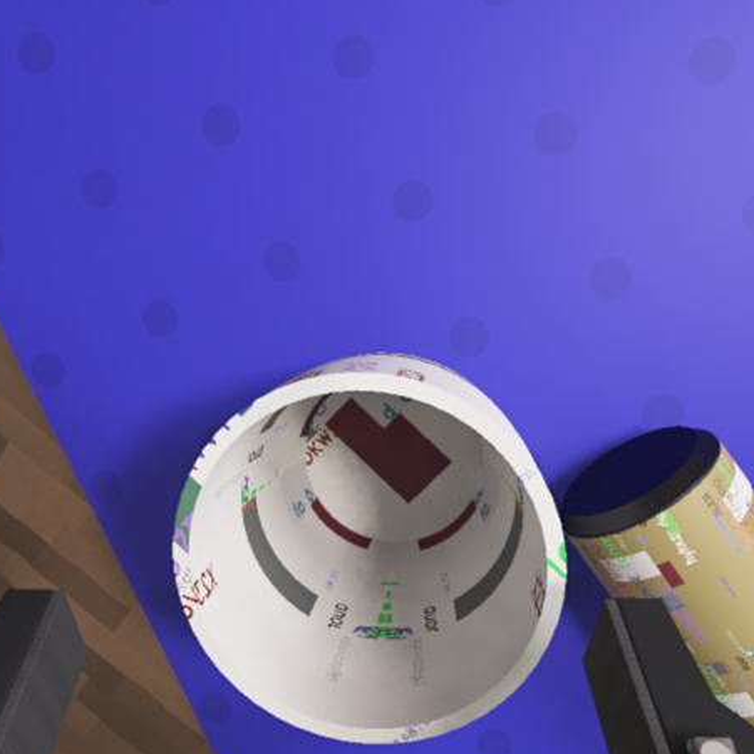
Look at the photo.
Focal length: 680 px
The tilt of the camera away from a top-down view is 11°.
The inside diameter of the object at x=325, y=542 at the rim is 8.0 cm.
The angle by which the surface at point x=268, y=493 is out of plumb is 8°.
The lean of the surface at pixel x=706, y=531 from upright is 76°.
